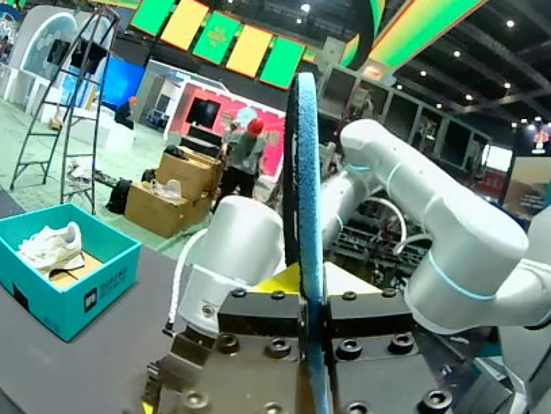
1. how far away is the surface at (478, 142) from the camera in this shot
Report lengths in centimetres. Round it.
213
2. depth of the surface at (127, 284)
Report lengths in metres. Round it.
0.74
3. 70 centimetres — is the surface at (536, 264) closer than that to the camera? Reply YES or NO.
YES.
